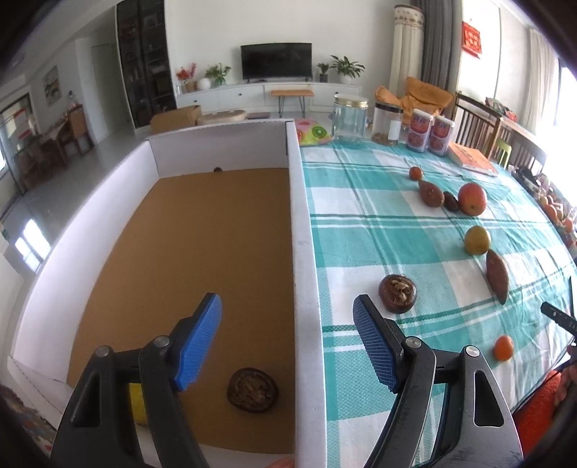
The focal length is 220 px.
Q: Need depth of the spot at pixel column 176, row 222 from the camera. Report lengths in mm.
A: 312 mm
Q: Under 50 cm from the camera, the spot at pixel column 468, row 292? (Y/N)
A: Y
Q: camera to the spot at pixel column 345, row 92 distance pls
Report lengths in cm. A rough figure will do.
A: 224 cm
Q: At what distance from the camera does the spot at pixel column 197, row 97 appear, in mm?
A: 2243 mm
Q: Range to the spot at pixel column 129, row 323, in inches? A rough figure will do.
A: 8 in
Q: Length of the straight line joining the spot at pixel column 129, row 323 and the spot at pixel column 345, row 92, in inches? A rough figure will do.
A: 115 in
